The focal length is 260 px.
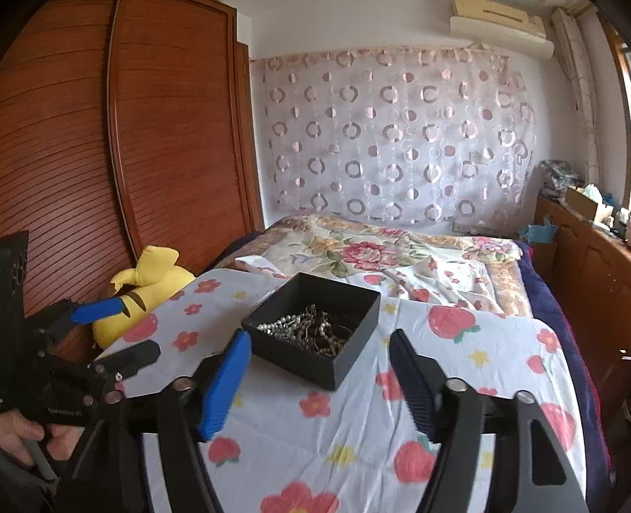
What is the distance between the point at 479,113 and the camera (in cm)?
139.1

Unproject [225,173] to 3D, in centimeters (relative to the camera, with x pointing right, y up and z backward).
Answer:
(-45.3, 42.2, -118.2)

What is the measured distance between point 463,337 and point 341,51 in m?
2.176

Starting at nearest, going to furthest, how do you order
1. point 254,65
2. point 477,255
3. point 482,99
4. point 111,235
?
point 111,235 → point 477,255 → point 482,99 → point 254,65

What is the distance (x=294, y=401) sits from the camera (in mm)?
241

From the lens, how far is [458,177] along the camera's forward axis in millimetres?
1693

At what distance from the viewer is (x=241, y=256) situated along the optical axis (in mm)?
1089

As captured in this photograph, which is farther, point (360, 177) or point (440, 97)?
point (360, 177)

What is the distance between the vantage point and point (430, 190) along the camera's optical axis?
72.04 inches

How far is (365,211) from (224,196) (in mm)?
1269

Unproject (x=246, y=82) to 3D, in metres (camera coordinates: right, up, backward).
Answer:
(-0.605, 1.540, -1.805)

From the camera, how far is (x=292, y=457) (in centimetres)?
18.0

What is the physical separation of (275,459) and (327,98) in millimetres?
2189

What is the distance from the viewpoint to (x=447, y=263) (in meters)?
1.002

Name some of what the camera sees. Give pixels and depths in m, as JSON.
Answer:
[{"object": "wooden wardrobe", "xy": [113, 156], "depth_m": 0.602}]

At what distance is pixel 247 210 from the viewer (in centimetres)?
140.0

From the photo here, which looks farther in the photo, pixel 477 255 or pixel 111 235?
pixel 477 255

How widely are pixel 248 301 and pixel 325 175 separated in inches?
73.25
